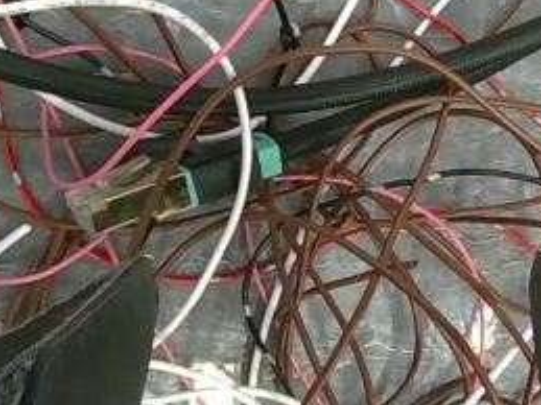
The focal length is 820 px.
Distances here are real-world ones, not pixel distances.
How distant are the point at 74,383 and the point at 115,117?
85mm

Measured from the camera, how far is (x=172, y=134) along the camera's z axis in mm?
173

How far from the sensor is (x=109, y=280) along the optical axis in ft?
0.439

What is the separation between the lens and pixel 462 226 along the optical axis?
0.701 ft

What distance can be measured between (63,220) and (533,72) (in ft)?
0.421

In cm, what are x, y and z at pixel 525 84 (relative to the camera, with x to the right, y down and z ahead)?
(7.0, -3.2, 21.7)

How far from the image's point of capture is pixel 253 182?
176 millimetres

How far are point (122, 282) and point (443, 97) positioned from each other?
0.294ft

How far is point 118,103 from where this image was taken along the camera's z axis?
6.43 inches

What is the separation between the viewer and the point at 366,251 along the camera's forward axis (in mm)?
204

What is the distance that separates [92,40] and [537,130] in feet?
0.390

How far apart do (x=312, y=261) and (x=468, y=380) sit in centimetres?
5.5

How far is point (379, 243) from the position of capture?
0.193m

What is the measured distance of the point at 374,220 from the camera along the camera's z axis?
0.194 metres

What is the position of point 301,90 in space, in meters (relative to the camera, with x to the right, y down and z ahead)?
(0.007, -0.024, 0.175)

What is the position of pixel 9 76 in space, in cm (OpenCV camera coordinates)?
(-4.8, -2.4, 15.7)

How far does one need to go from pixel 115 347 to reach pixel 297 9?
0.100 meters

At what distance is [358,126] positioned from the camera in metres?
0.184
